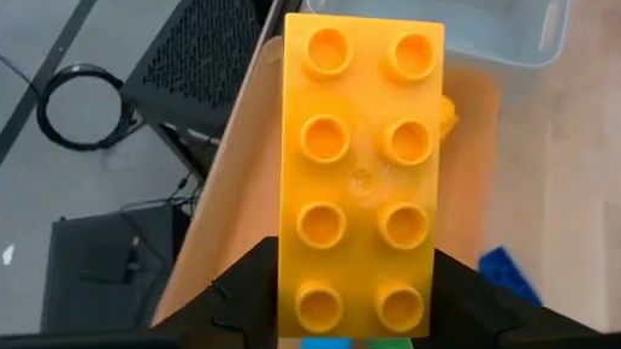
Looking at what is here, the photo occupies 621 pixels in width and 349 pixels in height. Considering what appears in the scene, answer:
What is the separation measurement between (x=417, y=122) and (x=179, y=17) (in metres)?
0.83

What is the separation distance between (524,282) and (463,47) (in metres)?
0.22

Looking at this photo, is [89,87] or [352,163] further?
[89,87]

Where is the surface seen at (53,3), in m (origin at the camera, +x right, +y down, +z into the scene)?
(-1.091, -0.728, 1.631)

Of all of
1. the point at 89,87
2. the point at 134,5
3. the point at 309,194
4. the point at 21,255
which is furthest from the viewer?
the point at 134,5

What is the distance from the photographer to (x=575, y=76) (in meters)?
0.36

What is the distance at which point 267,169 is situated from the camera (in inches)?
13.43

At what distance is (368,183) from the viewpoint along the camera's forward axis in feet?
0.26

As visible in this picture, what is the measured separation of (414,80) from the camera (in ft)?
0.25

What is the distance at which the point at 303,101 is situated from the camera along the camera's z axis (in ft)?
0.26

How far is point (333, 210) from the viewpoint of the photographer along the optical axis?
2.97 inches

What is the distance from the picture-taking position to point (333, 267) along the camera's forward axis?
7.8cm

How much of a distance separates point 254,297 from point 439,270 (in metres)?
0.04

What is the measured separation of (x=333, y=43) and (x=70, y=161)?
1.48 meters

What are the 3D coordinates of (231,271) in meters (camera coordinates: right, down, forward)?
(-0.017, 0.020, 0.082)

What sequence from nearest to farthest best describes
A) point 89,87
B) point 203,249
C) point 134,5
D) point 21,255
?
point 203,249, point 21,255, point 89,87, point 134,5

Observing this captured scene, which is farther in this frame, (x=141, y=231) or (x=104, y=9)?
(x=104, y=9)

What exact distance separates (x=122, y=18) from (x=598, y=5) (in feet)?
5.43

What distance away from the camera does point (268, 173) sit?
0.34m

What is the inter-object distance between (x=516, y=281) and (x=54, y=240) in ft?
2.48

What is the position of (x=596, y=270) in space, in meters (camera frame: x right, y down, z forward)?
(0.218, 0.073, 0.297)

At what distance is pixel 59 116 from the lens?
1.35 meters

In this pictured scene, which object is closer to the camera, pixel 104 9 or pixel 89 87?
pixel 89 87
